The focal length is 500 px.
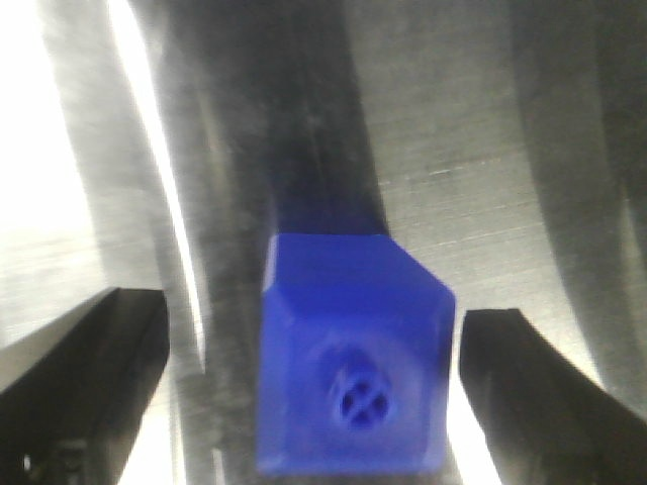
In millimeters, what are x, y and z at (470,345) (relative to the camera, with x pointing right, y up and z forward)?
(36, -28, 112)

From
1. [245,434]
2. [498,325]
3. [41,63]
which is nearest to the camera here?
[498,325]

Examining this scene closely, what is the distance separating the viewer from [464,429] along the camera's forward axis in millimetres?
190

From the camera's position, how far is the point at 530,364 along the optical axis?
0.091 metres

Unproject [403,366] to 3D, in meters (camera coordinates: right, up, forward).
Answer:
(0.020, -0.031, 0.107)

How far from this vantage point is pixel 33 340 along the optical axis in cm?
8.7

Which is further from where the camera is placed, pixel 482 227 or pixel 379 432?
pixel 482 227

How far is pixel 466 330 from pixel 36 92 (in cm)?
14.6

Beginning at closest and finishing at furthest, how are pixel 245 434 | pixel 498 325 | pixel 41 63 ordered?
pixel 498 325
pixel 41 63
pixel 245 434

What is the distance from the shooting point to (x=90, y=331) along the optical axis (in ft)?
0.304

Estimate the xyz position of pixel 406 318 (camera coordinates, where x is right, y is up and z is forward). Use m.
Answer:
(0.020, -0.021, 0.107)

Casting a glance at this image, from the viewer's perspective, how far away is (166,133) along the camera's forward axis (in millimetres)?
166

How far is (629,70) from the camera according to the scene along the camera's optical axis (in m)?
0.171

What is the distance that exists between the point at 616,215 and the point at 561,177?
2.5 cm

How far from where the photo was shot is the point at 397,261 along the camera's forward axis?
0.460 ft

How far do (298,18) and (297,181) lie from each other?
53 mm

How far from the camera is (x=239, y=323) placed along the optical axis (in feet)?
0.580

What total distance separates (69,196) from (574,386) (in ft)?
0.505

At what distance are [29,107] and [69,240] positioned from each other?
45mm

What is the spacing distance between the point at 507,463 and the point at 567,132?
0.402 feet

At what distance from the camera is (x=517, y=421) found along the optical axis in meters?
0.087

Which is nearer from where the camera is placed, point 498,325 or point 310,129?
point 498,325
